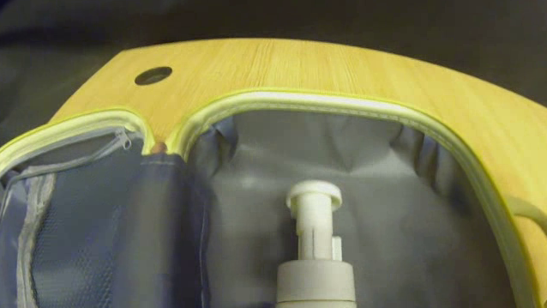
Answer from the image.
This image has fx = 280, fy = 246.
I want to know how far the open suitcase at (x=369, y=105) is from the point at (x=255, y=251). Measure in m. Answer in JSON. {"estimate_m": 0.148}
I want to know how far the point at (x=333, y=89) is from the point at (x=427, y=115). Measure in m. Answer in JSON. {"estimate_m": 0.165}
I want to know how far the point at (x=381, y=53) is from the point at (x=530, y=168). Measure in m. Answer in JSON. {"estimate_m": 0.323}
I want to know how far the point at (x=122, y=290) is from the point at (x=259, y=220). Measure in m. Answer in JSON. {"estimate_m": 0.115}
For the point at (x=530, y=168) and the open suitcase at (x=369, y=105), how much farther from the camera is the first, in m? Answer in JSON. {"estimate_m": 0.058}
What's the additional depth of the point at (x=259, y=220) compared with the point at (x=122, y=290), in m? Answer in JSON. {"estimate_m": 0.095}
